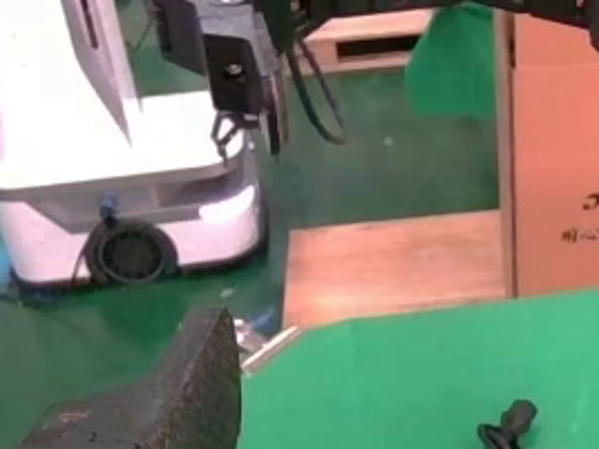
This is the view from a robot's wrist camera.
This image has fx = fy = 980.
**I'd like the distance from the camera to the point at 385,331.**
Approx. 36.8 in.

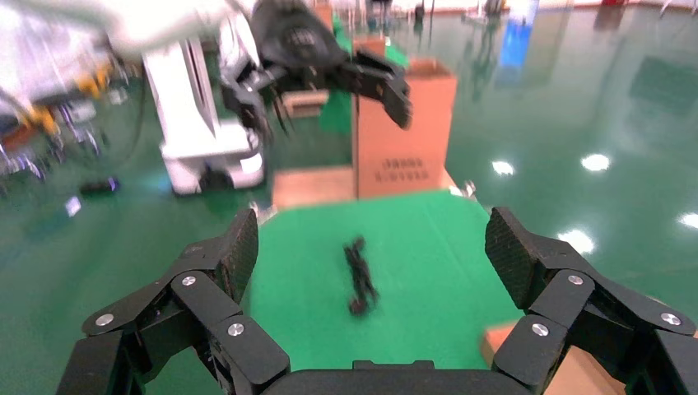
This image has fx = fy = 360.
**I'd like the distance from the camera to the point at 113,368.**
Approx. 2.8 in.

